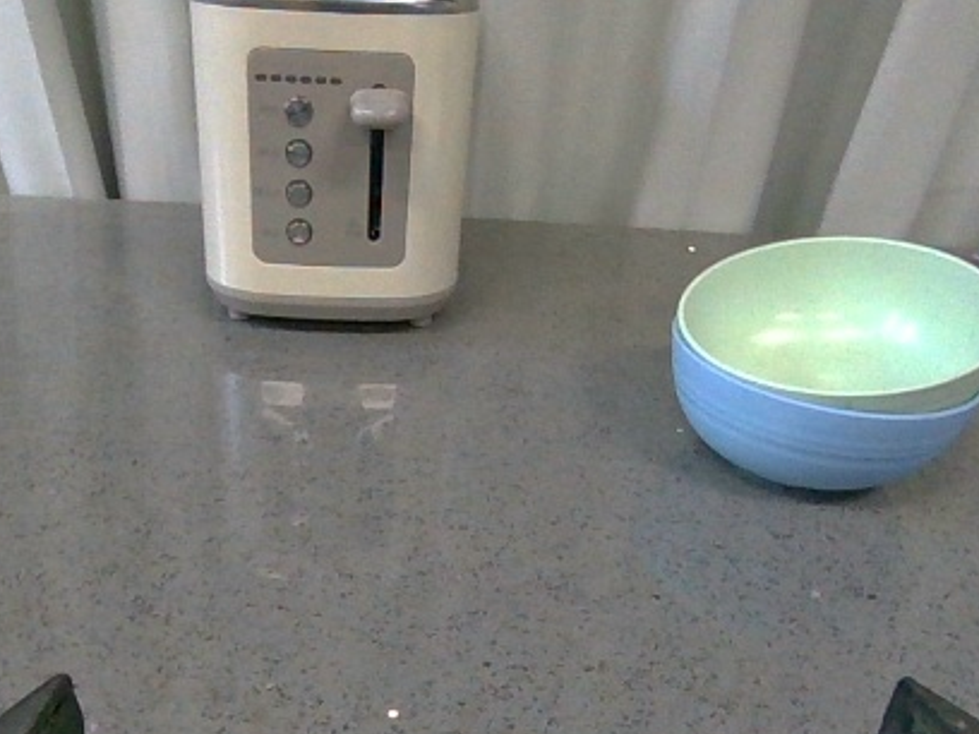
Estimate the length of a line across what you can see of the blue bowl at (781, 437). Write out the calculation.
Physical span ≈ 10.8 cm
Edge pixels: (678, 394), (944, 449)
Apparent span = sqrt((944 - 678)^2 + (449 - 394)^2) = 272 px
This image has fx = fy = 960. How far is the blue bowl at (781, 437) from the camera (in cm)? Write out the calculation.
Distance = focal length * physical span / apparent span = 960 * 10.8 / 272 = 38.1 cm
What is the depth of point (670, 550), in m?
0.39
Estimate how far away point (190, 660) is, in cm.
32.1
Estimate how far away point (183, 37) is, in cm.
71.1
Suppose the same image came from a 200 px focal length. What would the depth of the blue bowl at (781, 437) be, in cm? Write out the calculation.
Distance = focal length * physical span / apparent span = 200 * 10.8 / 272 = 7.9 cm
